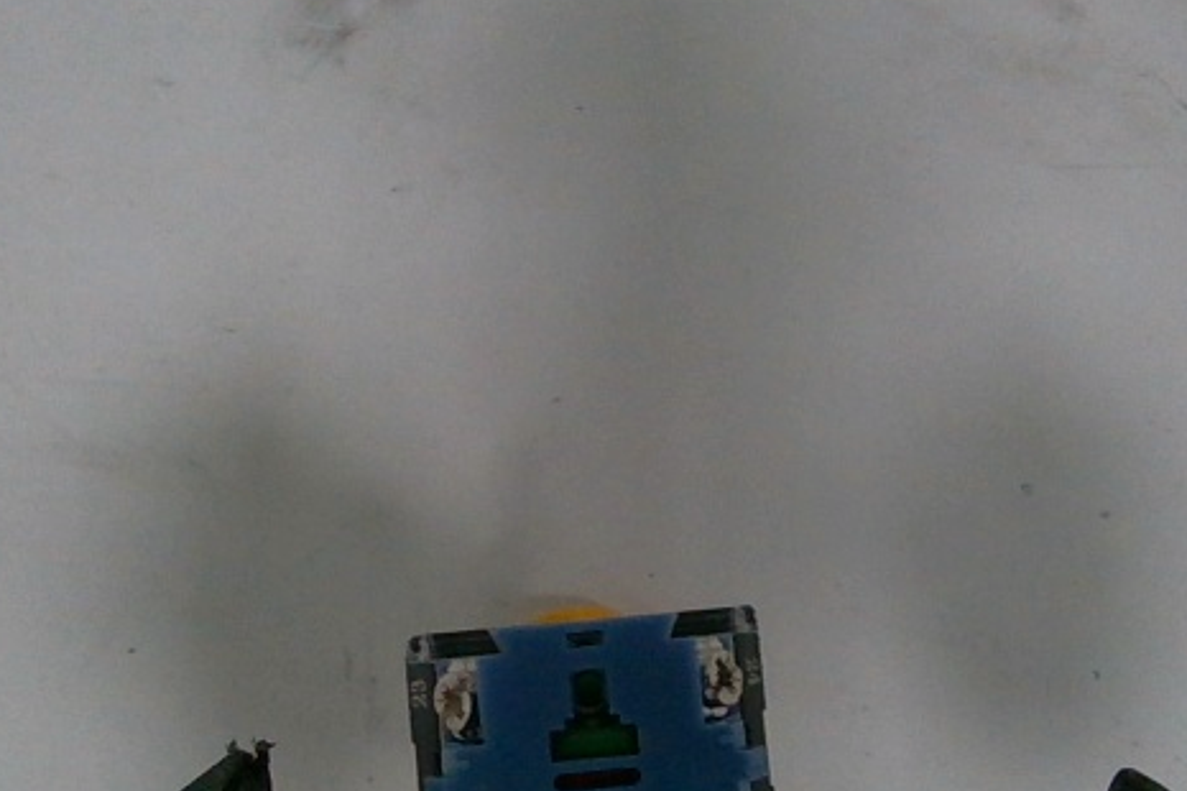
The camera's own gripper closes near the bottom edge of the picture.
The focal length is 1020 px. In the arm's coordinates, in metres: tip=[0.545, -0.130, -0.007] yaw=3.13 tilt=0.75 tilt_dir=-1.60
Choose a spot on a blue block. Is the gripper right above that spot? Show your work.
Blue block: at (593, 784)
Where the gripper would land: (670, 758)
Gap right in the picture ≈ -0.008 m
Gap up in the picture ≈ -0.003 m
Picture right, in the arm's axes = (cos(yaw), sin(yaw)) = (cos(3.13), sin(3.13)) = (-1.000, 0.012)
Picture up, in the arm's axes = (-sin(yaw), cos(yaw)) = (-0.012, -1.000)
Move = gap right · picture right + gap up · picture up = -0.008 · (-1.000, 0.012) + (-0.003) · (-0.012, -1.000) = (0.008, 0.003) m
Target = tip + move = (0.545, -0.130) + (0.008, 0.003) = (0.553, -0.127) m
Distance to move = √(0.008² + 0.003²) = 0.009 m
Lined up (within 0.02 m)? 0.009 < 0.02, so yes
